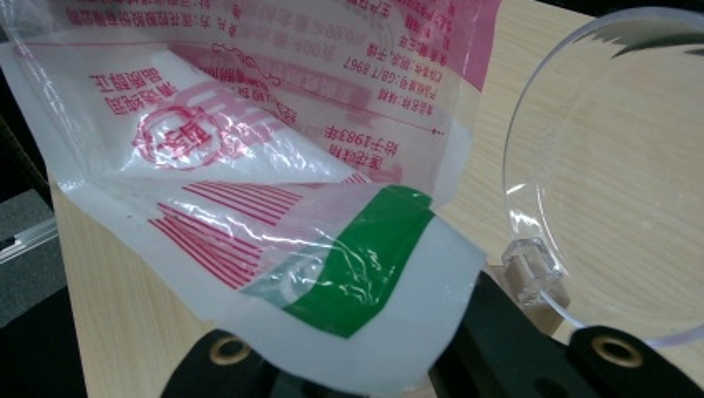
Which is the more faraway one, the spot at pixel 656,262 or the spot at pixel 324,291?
the spot at pixel 656,262

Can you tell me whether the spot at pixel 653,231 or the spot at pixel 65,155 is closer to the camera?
the spot at pixel 65,155

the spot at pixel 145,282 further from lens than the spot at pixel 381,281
yes

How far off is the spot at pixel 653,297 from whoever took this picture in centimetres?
~21.1 cm

